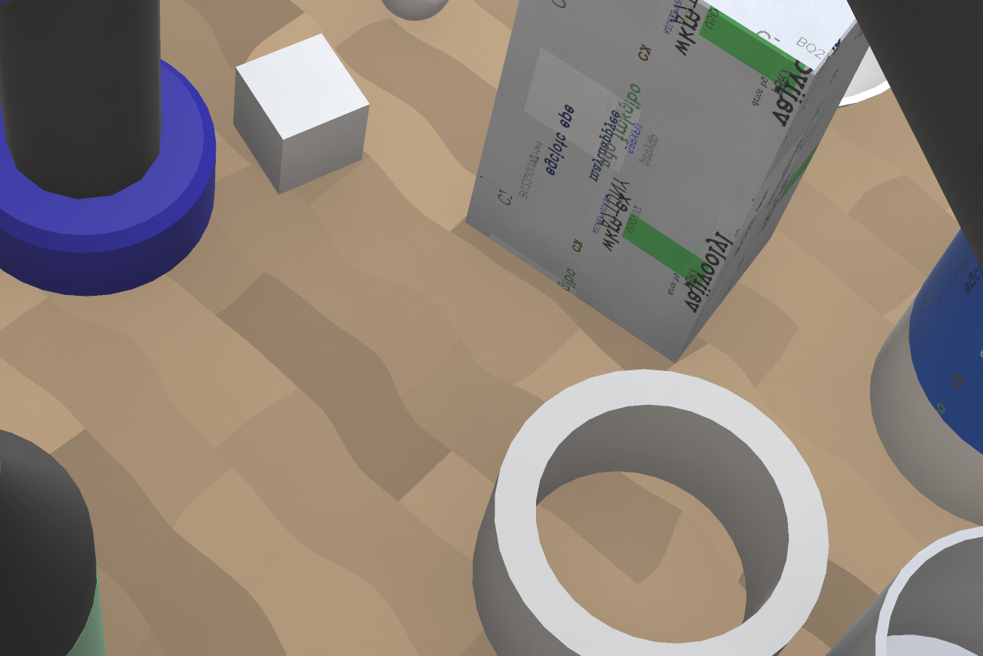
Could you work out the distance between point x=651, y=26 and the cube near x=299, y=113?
150 mm

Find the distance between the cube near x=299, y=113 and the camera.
618 mm

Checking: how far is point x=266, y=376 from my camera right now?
605 mm

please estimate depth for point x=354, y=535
582 mm

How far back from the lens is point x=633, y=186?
572 mm

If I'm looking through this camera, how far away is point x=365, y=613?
570 mm

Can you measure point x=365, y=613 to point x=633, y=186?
155 mm

